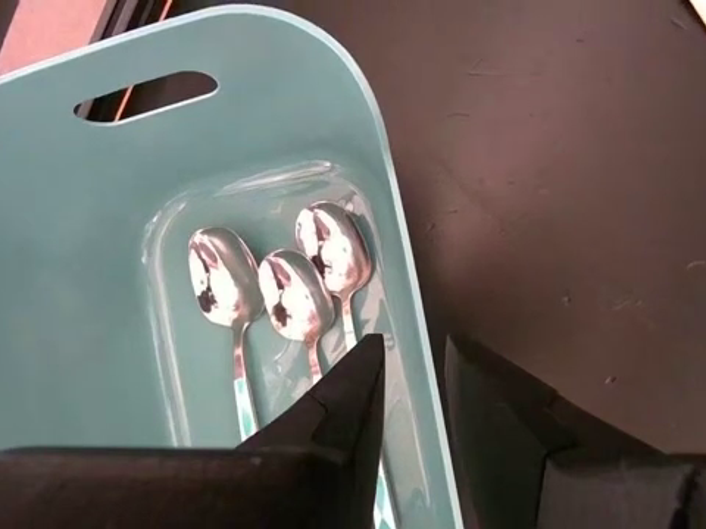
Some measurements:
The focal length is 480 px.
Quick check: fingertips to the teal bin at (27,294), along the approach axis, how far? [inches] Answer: Approx. 4.1 in.
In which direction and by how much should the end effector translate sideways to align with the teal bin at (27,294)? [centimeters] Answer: Around 16.8 cm left.
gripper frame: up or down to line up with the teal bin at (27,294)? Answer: Shift down.
